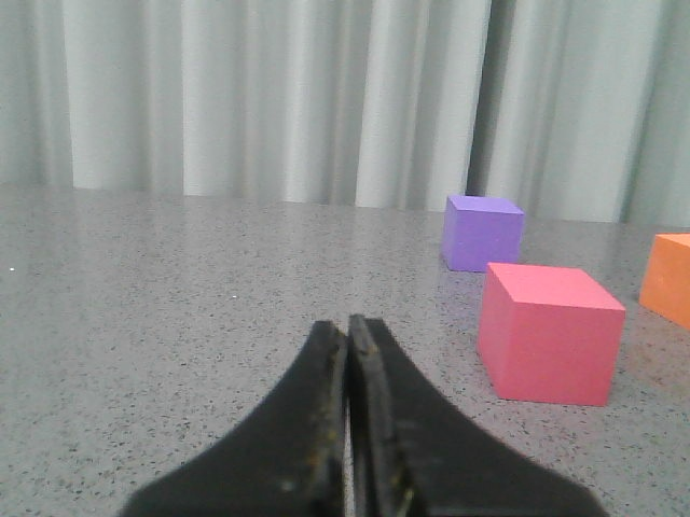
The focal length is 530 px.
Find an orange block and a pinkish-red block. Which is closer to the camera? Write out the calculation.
Orange block: pixel (664, 295), depth ≈ 42.1 cm
Pinkish-red block: pixel (550, 322), depth ≈ 28.3 cm
Comparison: 28.3 < 42.1
Closer: pinkish-red block
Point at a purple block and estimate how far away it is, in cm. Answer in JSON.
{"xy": [482, 226], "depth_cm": 47.6}
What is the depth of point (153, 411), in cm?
26.7
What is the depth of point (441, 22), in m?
0.67
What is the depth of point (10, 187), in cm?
67.4
